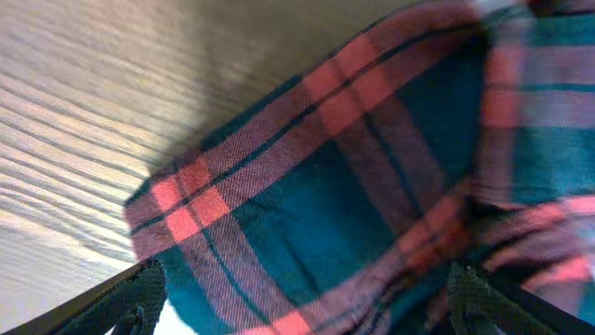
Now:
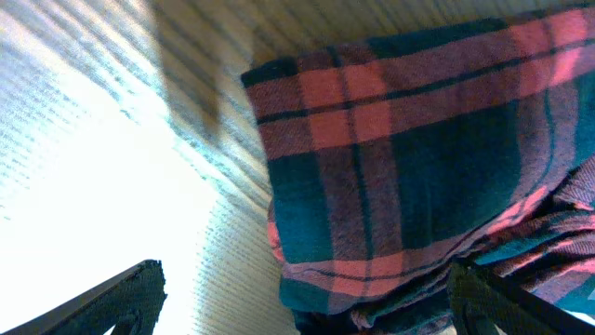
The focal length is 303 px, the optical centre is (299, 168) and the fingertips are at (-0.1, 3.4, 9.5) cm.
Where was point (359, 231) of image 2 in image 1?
[238, 301]
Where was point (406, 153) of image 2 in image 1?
[250, 221]
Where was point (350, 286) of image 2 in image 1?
out of view
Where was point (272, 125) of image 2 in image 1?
[138, 235]
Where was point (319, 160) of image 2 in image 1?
[182, 250]
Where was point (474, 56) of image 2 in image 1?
[273, 120]
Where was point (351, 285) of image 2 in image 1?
out of view
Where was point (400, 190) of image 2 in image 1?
[257, 255]
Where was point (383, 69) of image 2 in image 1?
[205, 161]
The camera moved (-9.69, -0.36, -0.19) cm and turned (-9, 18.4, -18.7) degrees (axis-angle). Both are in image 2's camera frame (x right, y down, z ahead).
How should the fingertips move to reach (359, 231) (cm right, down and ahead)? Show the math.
In image 1: (238, 301)
Lens distortion: small
Corrected for the turn = (238, 301) rotated by (9, -18.4, 18.7) degrees = (96, 218)
Disparity in x = 96 - 359 = -263 px
Pixels from centre = 96 - 299 = -203 px
Depth = (focal length · move right - pixels from centre · move ahead) / disparity = (303 · (-9.69) - (-203) · (-0.19)) / (-263) = (-2936.07 - 38.57) / (-263) = -2974.64 / (-263) = 11.3 cm
Right of the camera = (x - centre x) · depth / focal length = (359 - 299) · 11.3 / 303 = 2.2 cm
Down from the camera = (y - centre y) · depth / focal length = (231 - 168) · 11.3 / 303 = 2.3 cm
From the fingertips = (right, down, depth) - fingertips = (2.2, 2.3, 11.3) - (-0.1, 3.4, 9.5) = (2.3, -1.1, 1.8) cm
Between the fingers? no
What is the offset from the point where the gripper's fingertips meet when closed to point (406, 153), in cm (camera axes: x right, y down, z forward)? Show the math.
In image 1: (250, 221)
Lens distortion: small
Corrected for the turn = (250, 221) rotated by (9, -18.4, 18.7) degrees = (135, 139)
Disparity in x = 135 - 406 = -271 px
Pixels from centre = 135 - 299 = -164 px
Depth = (focal length · move right - pixels from centre · move ahead) / disparity = (303 · (-9.69) - (-164) · (-0.19)) / (-271) = (-2936.07 - 31.16) / (-271) = -2967.23 / (-271) = 10.9 cm
Right of the camera = (x - centre x) · depth / focal length = (406 - 299) · 10.9 / 303 = 3.8 cm
Down from the camera = (y - centre y) · depth / focal length = (153 - 168) · 10.9 / 303 = -0.5 cm
From the fingertips = (right, down, depth) - fingertips = (3.8, -0.5, 10.9) - (-0.1, 3.4, 9.5) = (3.9, -3.9, 1.4) cm
Between the fingers? no
